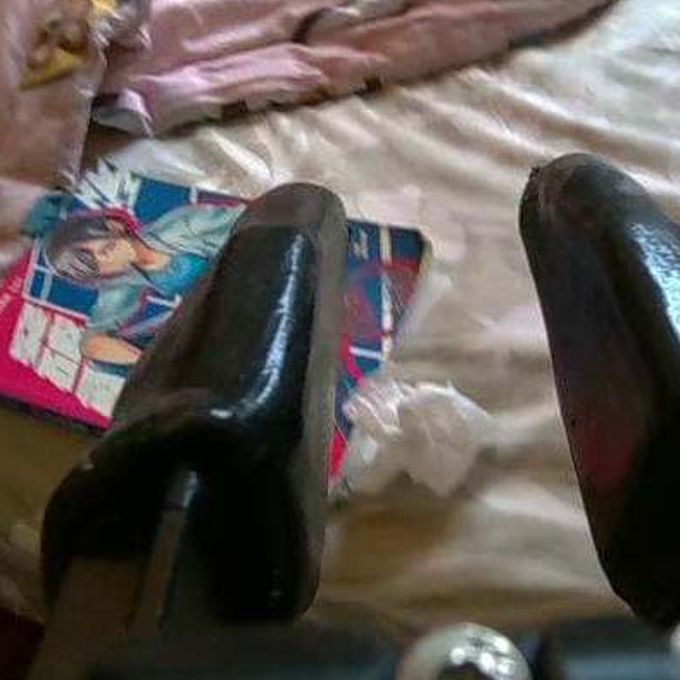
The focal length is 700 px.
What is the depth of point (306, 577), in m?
0.08
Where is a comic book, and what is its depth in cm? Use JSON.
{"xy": [140, 295], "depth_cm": 35.7}
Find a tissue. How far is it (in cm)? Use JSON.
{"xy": [413, 430], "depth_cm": 29.6}
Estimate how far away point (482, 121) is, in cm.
44.9
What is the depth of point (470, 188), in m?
0.41
